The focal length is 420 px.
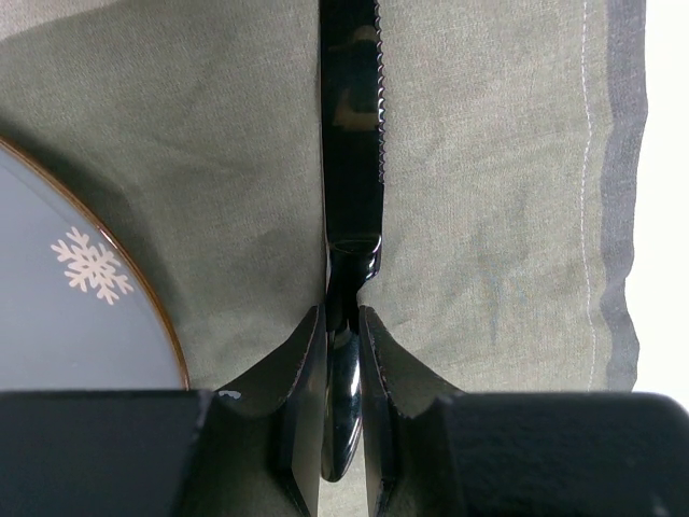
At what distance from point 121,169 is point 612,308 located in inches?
7.26

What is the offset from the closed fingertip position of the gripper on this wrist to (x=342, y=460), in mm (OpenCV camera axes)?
(0, 57, 11)

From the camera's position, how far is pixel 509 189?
0.142 meters

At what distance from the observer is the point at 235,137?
0.402ft

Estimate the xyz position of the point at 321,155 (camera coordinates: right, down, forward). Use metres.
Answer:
(-0.008, -0.033, 0.128)

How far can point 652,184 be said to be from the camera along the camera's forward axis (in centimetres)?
15.4

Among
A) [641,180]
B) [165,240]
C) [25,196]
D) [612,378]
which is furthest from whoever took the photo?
[612,378]

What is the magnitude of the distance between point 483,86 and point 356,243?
0.062 metres

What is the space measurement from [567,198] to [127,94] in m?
0.143

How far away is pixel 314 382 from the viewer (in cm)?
8.7

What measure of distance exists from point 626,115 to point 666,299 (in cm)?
8.5

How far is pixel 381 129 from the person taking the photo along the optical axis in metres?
0.126

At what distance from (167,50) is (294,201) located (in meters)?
0.053

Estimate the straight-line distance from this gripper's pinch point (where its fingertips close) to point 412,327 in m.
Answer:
0.027

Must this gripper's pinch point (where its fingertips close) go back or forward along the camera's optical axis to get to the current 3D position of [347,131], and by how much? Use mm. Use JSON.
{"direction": "back", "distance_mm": 24}

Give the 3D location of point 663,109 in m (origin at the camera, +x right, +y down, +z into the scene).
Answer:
(0.108, -0.053, 0.143)

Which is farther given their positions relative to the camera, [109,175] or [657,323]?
[657,323]

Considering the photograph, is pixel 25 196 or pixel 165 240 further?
pixel 165 240

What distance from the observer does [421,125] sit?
0.129 m

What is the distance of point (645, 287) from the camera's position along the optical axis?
0.172m

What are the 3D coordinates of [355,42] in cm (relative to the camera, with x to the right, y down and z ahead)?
(0.2, -6.2, 11.7)

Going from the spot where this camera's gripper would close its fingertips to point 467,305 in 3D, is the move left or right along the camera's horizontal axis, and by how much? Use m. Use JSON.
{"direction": "right", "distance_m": 0.046}

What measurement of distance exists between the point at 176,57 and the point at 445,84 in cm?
7.7

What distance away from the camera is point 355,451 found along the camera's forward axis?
0.575ft

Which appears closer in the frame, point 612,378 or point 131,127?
point 131,127

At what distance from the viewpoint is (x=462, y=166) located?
0.446 feet

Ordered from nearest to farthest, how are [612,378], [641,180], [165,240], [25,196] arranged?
1. [25,196]
2. [165,240]
3. [641,180]
4. [612,378]
